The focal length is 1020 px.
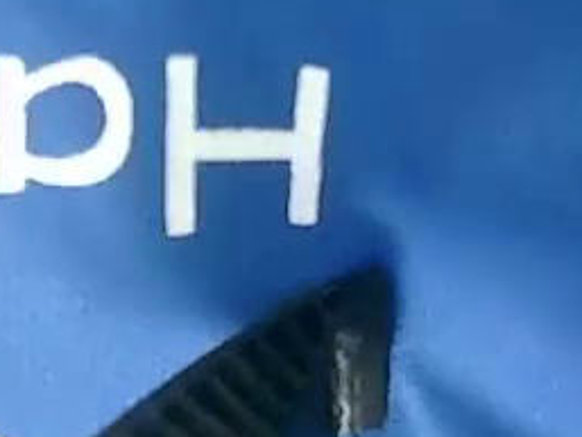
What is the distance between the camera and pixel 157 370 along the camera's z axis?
0.13 metres

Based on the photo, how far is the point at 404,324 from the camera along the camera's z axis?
0.411 ft

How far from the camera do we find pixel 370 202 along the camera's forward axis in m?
0.12

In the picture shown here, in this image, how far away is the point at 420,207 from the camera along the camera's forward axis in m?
0.12

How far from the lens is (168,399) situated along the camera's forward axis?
107mm

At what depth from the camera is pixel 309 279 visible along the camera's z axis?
126 millimetres

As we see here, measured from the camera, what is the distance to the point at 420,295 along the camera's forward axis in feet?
0.41
